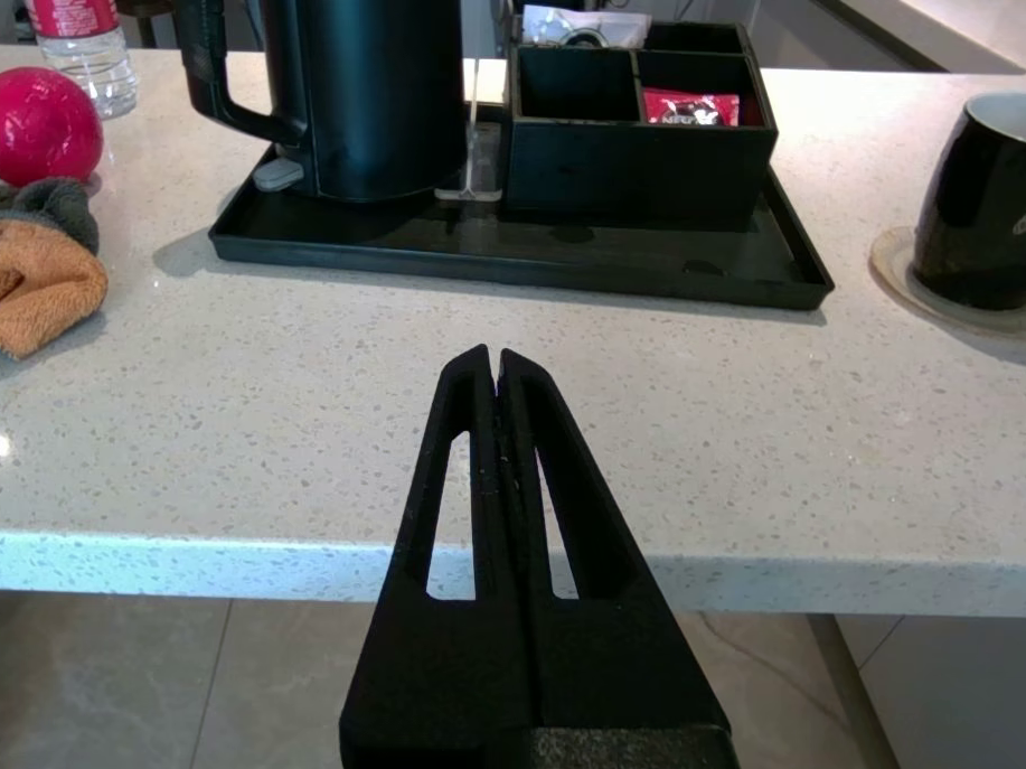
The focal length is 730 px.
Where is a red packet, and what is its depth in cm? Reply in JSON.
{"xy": [712, 113], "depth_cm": 48.7}
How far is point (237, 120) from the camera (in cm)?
42.3
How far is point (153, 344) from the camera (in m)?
0.381
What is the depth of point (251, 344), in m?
0.383
